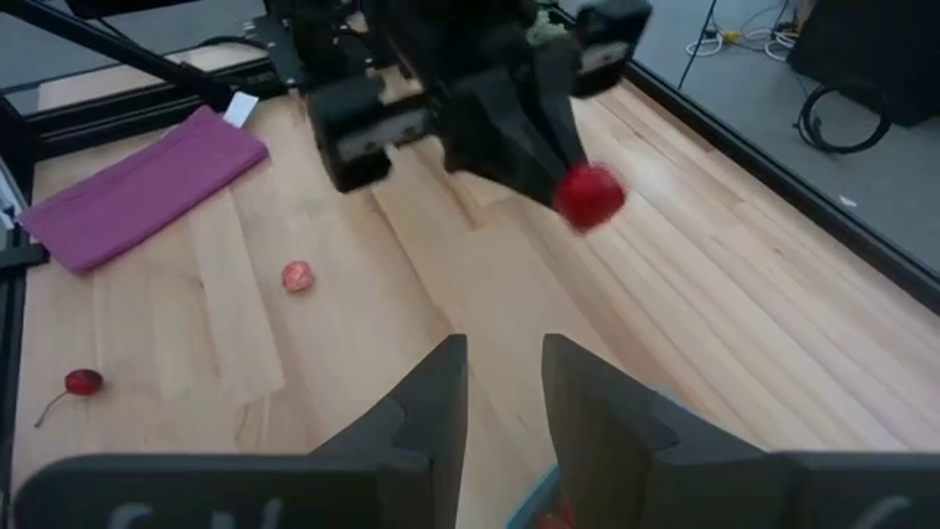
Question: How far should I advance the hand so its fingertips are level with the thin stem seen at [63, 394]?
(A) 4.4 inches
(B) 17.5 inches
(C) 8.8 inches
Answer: C

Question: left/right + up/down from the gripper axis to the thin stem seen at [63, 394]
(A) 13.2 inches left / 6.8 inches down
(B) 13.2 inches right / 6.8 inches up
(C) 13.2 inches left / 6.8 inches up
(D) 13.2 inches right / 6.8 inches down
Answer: A

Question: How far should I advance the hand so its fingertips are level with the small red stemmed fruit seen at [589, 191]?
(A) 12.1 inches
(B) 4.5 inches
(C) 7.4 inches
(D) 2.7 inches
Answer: B

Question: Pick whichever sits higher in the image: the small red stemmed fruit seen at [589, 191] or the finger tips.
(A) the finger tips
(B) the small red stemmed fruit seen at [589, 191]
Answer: B

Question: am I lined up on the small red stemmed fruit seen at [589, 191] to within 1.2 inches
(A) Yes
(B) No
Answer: B

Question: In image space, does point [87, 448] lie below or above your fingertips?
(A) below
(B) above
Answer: A

